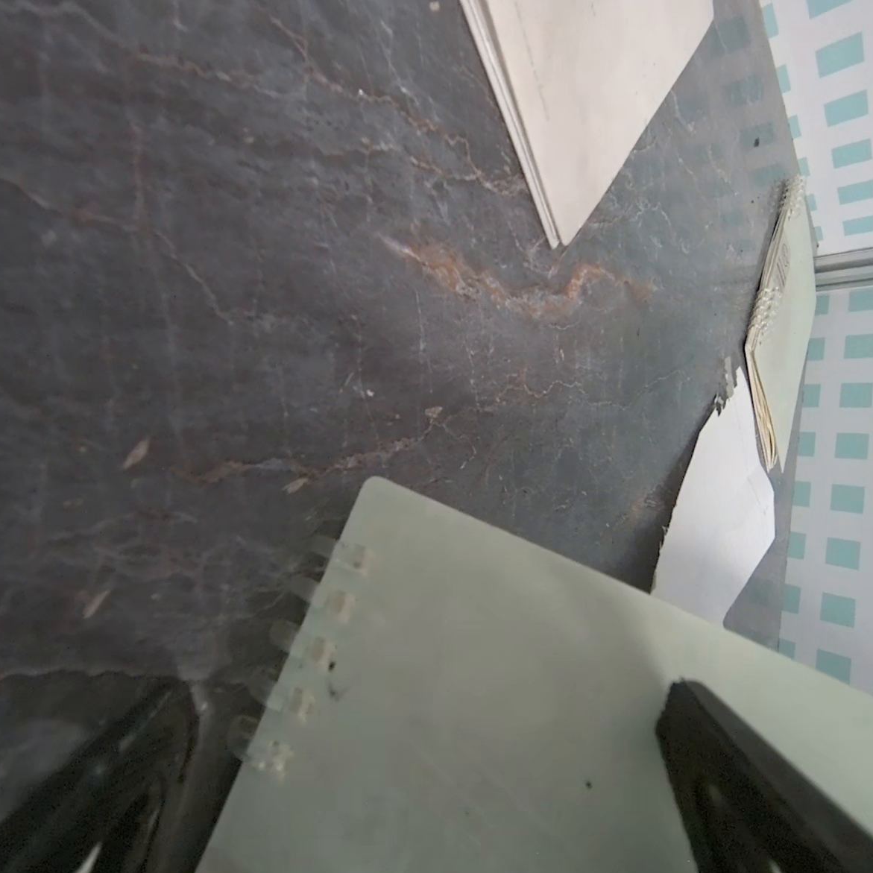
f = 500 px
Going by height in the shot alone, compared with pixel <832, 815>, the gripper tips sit higher.
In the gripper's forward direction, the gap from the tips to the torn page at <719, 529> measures 21.5 cm.
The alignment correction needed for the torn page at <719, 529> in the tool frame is 20.8 cm right and 12.0 cm down.
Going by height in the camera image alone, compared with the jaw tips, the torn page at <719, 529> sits higher.
